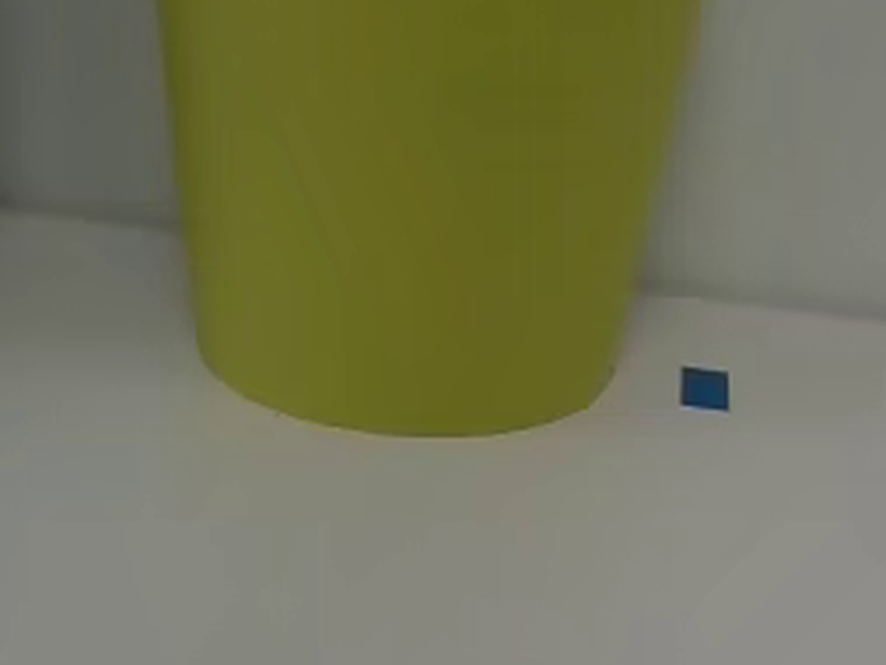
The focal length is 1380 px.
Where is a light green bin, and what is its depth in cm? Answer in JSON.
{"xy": [425, 29], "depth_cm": 38.8}
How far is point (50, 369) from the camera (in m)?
0.470
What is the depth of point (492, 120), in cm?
40.8
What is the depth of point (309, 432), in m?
0.455
